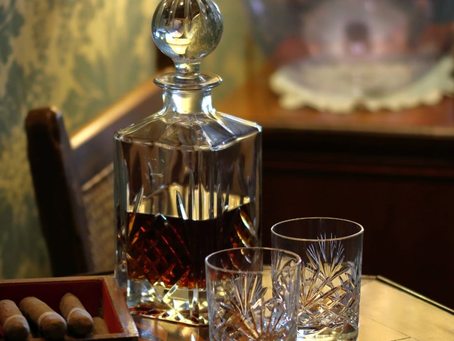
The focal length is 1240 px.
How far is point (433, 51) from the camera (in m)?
1.859
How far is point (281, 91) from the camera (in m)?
1.988
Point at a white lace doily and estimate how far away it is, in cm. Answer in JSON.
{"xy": [350, 97], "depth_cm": 190.4}
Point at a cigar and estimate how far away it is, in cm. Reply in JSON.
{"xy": [44, 318], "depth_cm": 100.7}
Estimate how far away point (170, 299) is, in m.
1.164
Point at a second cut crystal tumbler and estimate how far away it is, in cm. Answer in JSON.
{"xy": [253, 315], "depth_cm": 102.0}
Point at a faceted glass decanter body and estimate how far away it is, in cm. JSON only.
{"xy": [183, 201], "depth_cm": 113.7}
